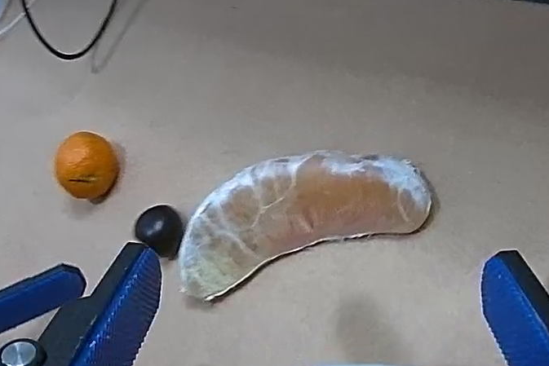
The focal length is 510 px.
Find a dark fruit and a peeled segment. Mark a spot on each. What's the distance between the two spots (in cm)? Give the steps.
Dark fruit: at (159, 227), depth ≈ 21.8 cm
Peeled segment: at (286, 205), depth ≈ 19.1 cm
Difference in the image plane ≈ 6.2 cm
Depth difference = 21.8 − 19.1 = 2.7 cm
Total distance = √(difference in the image plane² + depth difference²) = √(6.2² + 2.7²) = 6.8 cm
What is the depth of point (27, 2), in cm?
41.8
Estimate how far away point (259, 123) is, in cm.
23.2
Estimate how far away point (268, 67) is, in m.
0.24
